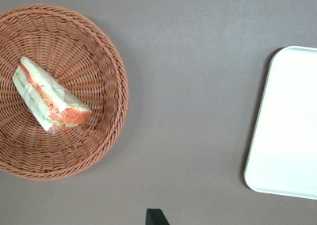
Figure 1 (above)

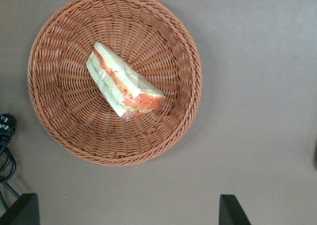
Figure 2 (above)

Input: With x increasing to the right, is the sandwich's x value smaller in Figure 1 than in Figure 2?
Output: yes
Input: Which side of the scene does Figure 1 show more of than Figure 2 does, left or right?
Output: right
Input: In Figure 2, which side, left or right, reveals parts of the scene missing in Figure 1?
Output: left
